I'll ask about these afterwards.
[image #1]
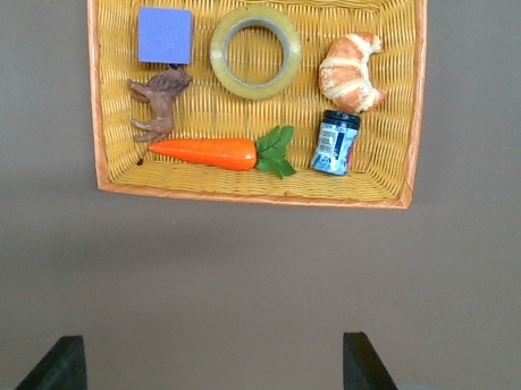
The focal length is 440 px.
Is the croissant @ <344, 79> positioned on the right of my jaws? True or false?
True

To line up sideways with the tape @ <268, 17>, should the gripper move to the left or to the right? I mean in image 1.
Right

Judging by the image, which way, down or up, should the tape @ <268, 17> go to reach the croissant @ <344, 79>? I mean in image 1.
Down

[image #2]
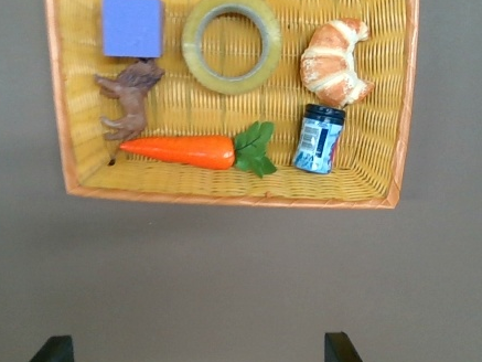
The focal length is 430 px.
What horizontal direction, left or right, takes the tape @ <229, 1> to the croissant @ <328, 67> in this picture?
Right

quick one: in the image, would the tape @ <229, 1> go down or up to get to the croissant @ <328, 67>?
Down

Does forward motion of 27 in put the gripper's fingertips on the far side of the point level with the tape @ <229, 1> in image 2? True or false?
True

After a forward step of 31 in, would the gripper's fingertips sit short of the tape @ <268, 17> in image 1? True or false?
False

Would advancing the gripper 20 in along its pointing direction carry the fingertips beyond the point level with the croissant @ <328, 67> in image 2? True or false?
True

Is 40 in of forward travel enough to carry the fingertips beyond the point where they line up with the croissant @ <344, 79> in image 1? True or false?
True

